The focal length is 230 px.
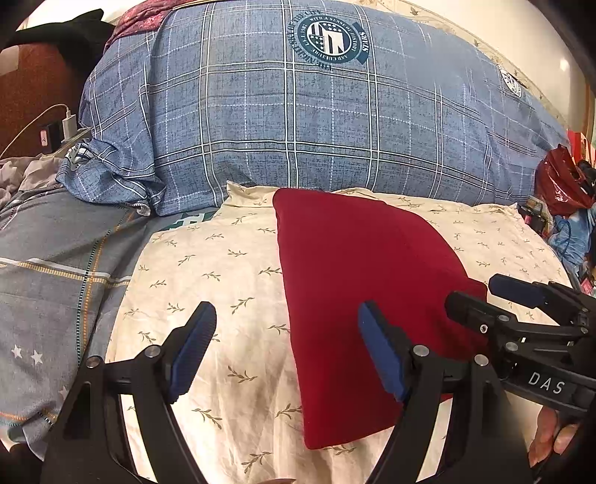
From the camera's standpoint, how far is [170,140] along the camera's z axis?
340 millimetres

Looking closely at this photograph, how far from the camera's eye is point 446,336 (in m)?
0.128

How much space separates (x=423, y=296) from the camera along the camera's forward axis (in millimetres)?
155

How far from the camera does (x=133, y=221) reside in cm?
31.5

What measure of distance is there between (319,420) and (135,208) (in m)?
0.402

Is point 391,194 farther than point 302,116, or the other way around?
point 391,194

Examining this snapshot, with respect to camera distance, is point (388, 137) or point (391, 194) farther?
point (391, 194)

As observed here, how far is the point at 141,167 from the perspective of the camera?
12.92 inches

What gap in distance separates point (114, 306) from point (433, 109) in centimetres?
62.8

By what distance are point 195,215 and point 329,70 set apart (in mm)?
350

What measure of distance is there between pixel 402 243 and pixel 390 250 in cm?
2.0

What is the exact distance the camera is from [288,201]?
24.9cm

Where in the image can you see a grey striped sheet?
[48, 268]

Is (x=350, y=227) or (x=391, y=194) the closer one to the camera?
(x=350, y=227)

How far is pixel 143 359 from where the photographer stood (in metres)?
0.062

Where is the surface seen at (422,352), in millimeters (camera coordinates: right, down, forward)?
(50, 40, 66)

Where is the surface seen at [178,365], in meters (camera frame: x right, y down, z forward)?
(-0.038, 0.043, 0.065)

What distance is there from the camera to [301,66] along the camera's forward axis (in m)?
0.308
